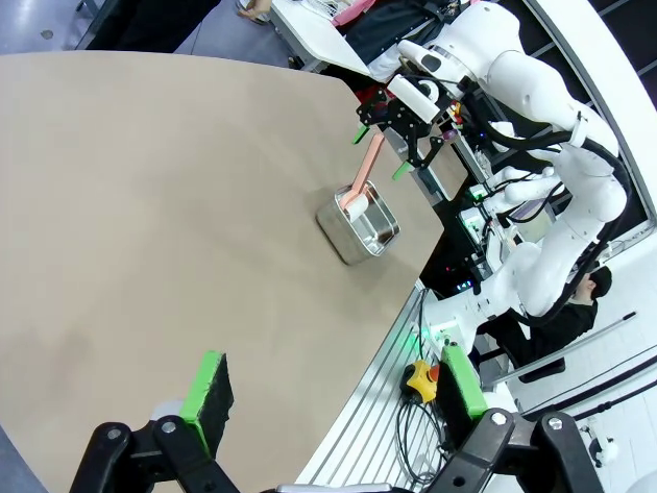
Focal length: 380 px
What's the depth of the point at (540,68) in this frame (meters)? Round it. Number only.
0.45
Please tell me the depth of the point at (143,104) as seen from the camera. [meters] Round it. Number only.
0.44
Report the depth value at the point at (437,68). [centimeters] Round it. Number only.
50
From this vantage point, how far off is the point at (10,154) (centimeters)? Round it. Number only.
27
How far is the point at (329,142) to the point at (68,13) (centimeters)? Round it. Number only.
186
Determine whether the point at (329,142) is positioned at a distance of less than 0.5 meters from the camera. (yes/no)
No.
